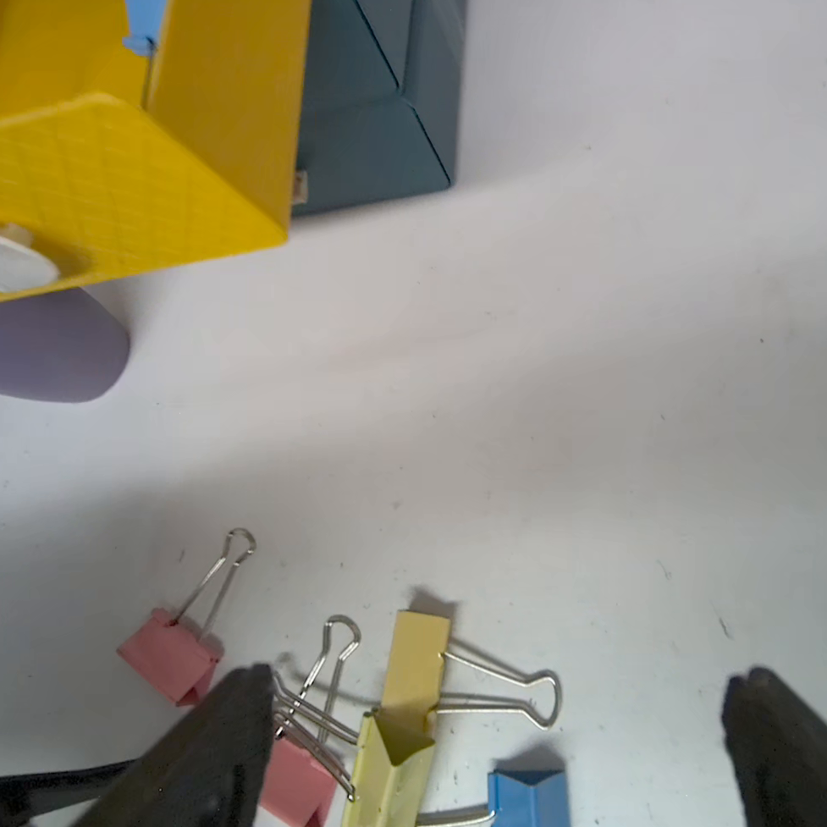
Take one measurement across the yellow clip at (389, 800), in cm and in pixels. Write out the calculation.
True size ~ 2.8 cm
Edges: (355, 794), (421, 806)
Apparent size = sqrt((421 - 355)**2 + (806 - 794)**2) = 67 px
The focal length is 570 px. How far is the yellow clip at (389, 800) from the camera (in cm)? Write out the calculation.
Distance from the camera = focal length * true size / apparent size = 570 * 2.8 / 67 = 23.8 cm
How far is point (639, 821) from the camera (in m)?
0.23
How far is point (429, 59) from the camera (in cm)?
32.7
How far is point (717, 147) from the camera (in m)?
0.33
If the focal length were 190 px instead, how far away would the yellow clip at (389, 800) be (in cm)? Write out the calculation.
Distance from the camera = focal length * true size / apparent size = 190 * 2.8 / 67 = 7.9 cm
